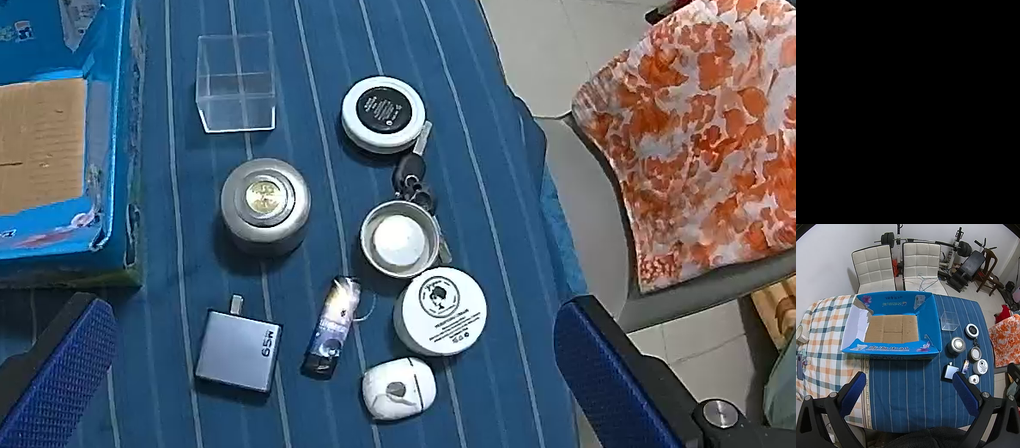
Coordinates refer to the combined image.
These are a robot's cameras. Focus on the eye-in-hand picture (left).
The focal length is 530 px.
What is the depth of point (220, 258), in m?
0.406
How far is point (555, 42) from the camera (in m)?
1.471
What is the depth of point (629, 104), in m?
0.721
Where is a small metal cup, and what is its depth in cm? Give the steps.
Pixel: (400, 237)
Opposite edges: (364, 256), (435, 220)
Size in the image = sqrt((435 - 364)**2 + (256 - 220)**2) = 80 px
True size ~ 6.3 cm
Depth = focal length * true size / size in the image = 530 * 6.3 / 80 = 41.7 cm
